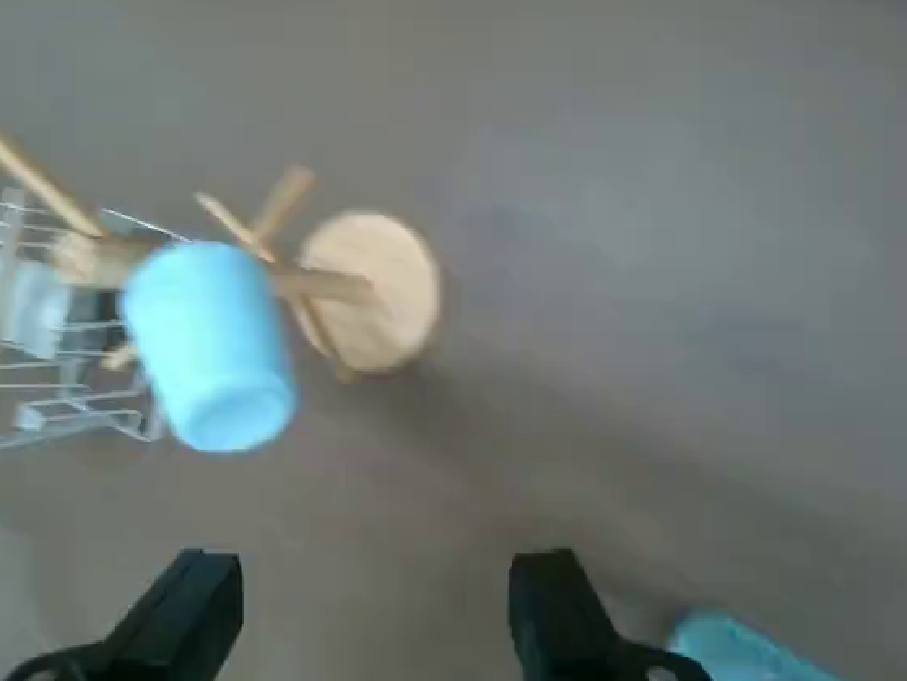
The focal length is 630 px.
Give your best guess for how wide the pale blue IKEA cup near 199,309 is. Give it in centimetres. The pale blue IKEA cup near 199,309 is roughly 6.6 centimetres across.
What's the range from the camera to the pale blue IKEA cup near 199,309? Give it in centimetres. The camera sees the pale blue IKEA cup near 199,309 at a depth of 29.2 centimetres.
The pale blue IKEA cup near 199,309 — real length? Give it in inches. Measured end to end, the pale blue IKEA cup near 199,309 is approximately 4.2 inches.
